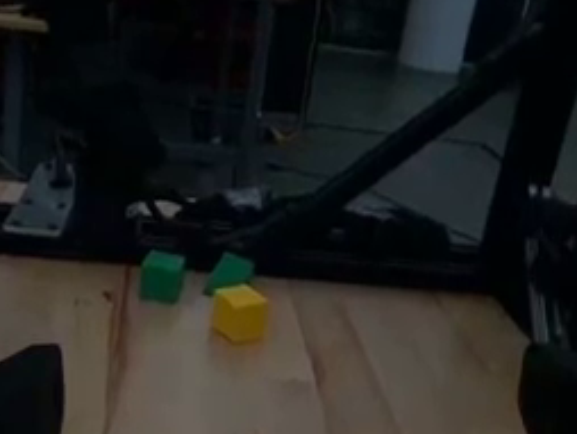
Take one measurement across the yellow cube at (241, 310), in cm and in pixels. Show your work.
Actual size ≈ 4.2 cm
Opposite edges: (241, 285), (241, 341)
Apparent size = 341 − 285 = 56 px
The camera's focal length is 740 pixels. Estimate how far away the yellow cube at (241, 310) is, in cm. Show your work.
Depth = focal length × actual size ÷ apparent size = 740 × 4.2 ÷ 56 = 55.5 cm
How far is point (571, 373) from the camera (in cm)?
9.4
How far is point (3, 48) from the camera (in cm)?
291.5
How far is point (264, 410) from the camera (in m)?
0.472
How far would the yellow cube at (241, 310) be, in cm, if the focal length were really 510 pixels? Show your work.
Depth = focal length × actual size ÷ apparent size = 510 × 4.2 ÷ 56 = 38.2 cm
